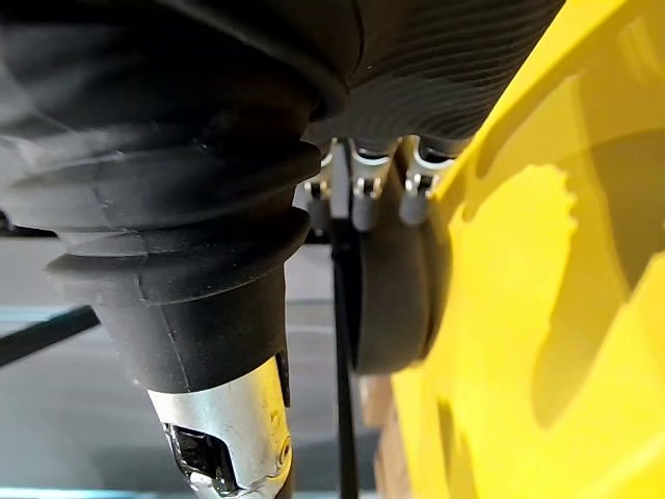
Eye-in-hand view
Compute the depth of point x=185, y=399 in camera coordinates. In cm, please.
Around 7.6 cm.
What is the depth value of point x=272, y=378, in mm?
Approximately 84 mm.
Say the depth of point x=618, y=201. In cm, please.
Depth: 10.7 cm.
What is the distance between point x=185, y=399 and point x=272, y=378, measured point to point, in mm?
Approximately 21 mm.
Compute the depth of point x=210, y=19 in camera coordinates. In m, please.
Around 0.040 m.
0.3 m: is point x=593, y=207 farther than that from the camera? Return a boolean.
false
